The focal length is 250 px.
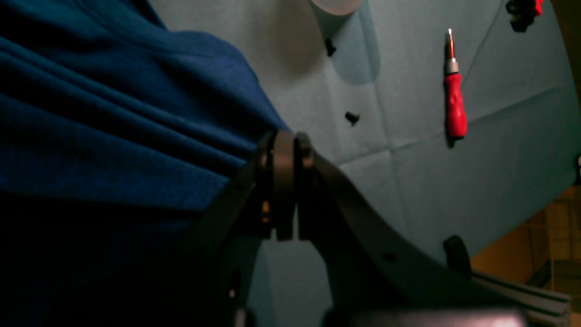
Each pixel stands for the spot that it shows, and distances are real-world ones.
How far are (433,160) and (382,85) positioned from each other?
0.380 feet

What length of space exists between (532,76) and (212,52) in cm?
52.8

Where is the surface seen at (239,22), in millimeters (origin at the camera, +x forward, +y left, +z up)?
(221, 45, 126)

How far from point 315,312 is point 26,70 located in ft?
0.899

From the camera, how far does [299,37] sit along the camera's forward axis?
0.245 m

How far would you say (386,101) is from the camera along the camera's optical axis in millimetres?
286

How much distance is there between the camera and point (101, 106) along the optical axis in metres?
0.154

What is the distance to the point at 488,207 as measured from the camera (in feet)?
1.159

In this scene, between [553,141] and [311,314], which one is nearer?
[311,314]

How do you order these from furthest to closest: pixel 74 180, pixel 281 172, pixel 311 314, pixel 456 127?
pixel 456 127 → pixel 311 314 → pixel 74 180 → pixel 281 172

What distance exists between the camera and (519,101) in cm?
39.9

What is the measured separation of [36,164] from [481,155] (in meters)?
0.470

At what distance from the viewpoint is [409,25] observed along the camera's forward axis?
309 millimetres

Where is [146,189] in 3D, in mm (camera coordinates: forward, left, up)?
(164, 95, -16)

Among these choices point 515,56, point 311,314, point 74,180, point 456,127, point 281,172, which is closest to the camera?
point 281,172

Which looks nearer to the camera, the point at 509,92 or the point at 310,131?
the point at 310,131

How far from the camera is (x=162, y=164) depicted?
0.169m

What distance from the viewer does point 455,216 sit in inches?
12.74

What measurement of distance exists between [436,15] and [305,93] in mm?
240

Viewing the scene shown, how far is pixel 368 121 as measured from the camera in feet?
0.896

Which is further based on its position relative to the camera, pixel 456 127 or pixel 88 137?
pixel 456 127

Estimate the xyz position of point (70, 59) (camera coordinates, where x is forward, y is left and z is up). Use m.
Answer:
(0.153, 0.137, 0.066)

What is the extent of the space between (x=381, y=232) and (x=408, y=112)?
27.7cm
